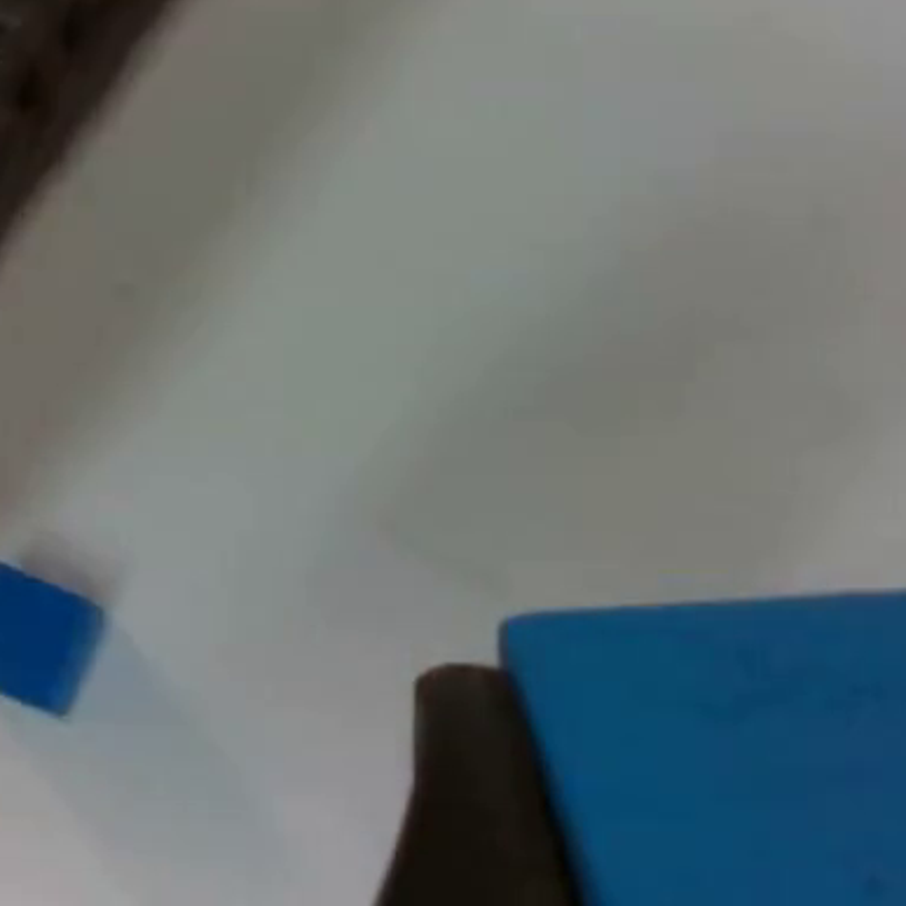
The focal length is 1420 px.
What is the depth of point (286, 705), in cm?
37.3
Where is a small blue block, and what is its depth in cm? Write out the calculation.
Pixel: (31, 635)
Edges: (4, 696), (51, 586)
Size in the image = √((51 − 4)² + (696 − 586)²) = 120 px
True size ≈ 2.8 cm
Distance from the camera = focal length × true size / size in the image = 1420 × 2.8 / 120 = 33.1 cm
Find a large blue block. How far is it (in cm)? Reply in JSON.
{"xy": [822, 752], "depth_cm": 10.2}
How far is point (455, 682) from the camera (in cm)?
11.3
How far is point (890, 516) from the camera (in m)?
0.387
